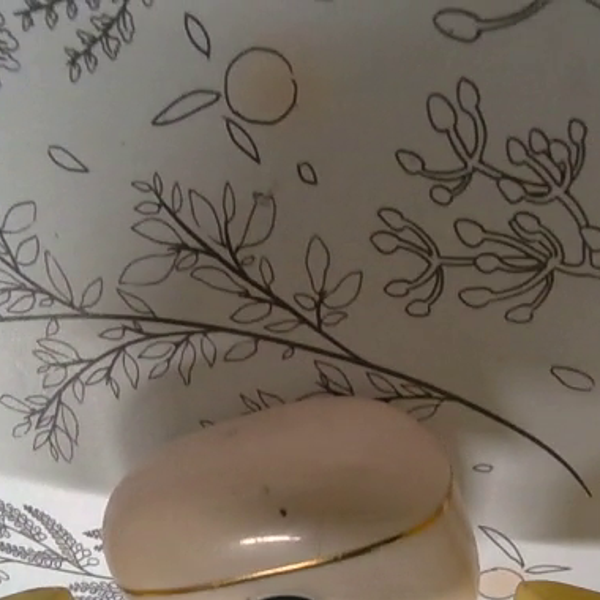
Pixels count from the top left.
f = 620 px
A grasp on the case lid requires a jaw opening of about 2.1 cm.
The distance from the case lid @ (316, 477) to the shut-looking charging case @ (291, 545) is 1.0 cm.
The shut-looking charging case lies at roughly 7.9 cm from the camera.
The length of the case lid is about 5.0 cm.
